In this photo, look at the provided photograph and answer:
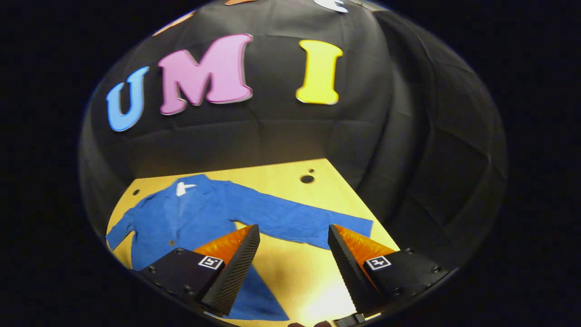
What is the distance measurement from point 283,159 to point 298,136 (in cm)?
12.9

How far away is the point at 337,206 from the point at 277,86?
0.47m

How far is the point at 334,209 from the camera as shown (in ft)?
1.21

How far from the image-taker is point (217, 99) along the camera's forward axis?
0.40 meters

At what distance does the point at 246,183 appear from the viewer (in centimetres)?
48.7

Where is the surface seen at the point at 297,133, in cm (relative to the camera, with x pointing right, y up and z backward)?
(2.0, 14.8, -55.3)

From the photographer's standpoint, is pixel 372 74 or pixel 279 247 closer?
pixel 279 247

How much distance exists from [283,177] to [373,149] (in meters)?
0.51

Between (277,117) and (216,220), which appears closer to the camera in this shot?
(216,220)

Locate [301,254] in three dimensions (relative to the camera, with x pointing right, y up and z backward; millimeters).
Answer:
(19, -205, -252)

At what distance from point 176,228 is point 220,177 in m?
0.29

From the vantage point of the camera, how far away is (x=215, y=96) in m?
0.39

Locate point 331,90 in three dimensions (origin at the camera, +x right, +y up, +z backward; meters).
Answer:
(0.147, 0.328, -0.463)

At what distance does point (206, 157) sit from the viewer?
0.53 metres

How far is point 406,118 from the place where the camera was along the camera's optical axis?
1.617 feet

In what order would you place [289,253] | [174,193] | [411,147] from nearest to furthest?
[289,253], [174,193], [411,147]

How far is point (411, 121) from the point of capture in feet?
1.57

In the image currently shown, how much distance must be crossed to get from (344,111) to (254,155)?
16.53 inches

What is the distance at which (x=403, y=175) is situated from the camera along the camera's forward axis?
1.856 feet

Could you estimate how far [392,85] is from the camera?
0.48 meters

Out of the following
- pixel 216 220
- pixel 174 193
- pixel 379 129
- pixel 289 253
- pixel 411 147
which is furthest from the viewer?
pixel 379 129

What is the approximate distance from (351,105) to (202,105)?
1.883ft

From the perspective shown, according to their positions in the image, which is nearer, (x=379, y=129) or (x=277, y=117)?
(x=277, y=117)
